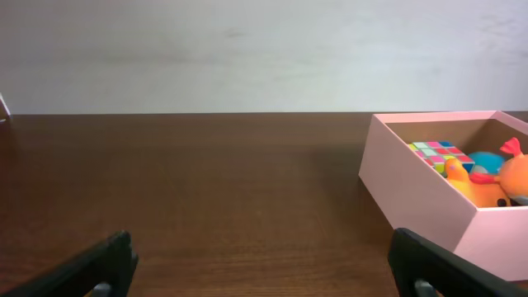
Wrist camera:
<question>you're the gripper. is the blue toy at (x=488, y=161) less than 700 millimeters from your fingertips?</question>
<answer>yes</answer>
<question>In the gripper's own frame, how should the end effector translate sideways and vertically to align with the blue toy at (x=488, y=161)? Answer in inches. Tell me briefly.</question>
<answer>Go 11.5 inches to the right and 3.7 inches down.</answer>
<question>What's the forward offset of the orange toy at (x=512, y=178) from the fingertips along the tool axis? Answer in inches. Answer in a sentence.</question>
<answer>In the gripper's forward direction, the gap from the tips to the orange toy at (x=512, y=178) measures 6.3 inches.</answer>
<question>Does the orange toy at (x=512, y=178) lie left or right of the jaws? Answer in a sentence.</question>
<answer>To bring the tool in line with the orange toy at (x=512, y=178), nudge it right.</answer>
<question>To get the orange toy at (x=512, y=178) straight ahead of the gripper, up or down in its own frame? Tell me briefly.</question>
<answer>It's down in the gripper's frame.</answer>
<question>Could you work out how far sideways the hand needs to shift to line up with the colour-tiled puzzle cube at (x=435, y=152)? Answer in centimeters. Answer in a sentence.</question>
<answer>The left/right displacement of the colour-tiled puzzle cube at (x=435, y=152) relative to the tool tip is 23.5 centimeters to the right.</answer>
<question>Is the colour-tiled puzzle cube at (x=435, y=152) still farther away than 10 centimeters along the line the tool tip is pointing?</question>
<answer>yes</answer>
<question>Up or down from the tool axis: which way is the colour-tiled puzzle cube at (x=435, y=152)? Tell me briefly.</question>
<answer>Shift down.</answer>
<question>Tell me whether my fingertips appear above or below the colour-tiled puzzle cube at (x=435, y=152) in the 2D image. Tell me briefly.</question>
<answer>The fingertips appear below the colour-tiled puzzle cube at (x=435, y=152) in the 2D image.</answer>
